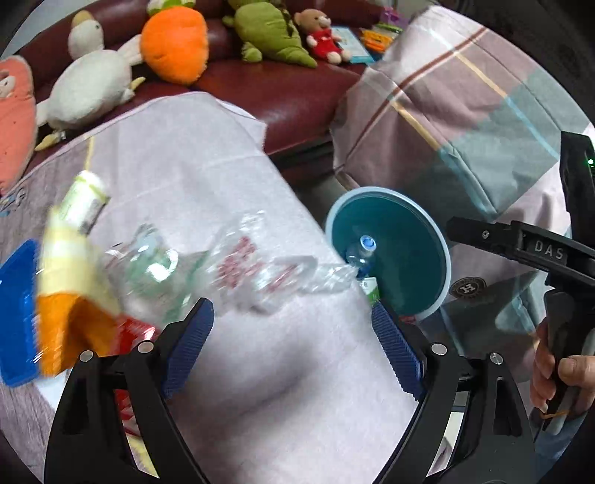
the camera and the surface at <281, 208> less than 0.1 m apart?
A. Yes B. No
B.
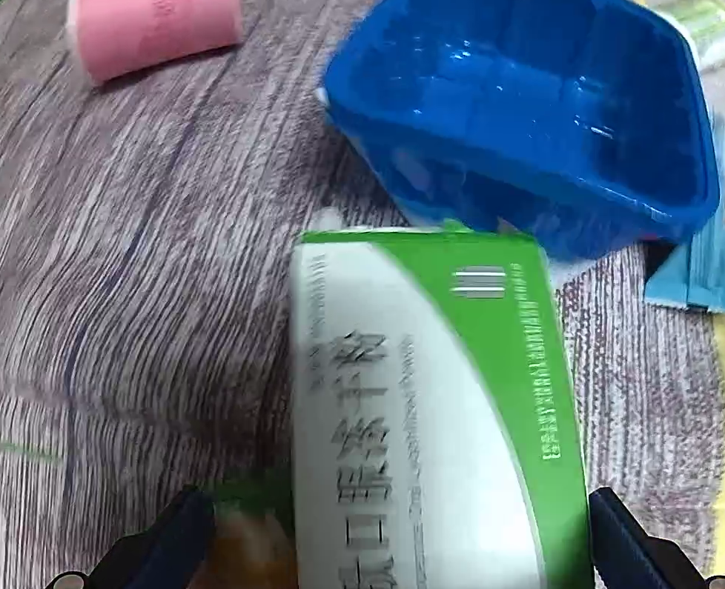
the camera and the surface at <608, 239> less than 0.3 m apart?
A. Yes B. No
A.
